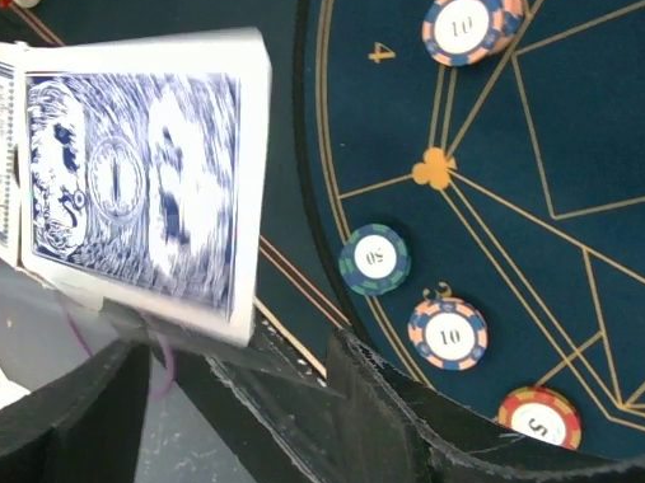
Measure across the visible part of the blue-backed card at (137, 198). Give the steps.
Actual size ≈ 6.3 cm
Edge pixels: (130, 304), (150, 40)
Size in pixels = sqrt((150 - 130)^2 + (304 - 40)^2) = 265 px
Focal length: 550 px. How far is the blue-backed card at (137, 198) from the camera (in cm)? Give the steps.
Depth = focal length * actual size / size in pixels = 550 * 6.3 / 265 = 13.1 cm
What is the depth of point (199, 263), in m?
0.123
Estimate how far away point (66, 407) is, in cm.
9.0
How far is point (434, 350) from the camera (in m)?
0.327
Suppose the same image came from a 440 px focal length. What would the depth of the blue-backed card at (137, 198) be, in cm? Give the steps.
Depth = focal length * actual size / size in pixels = 440 * 6.3 / 265 = 10.5 cm
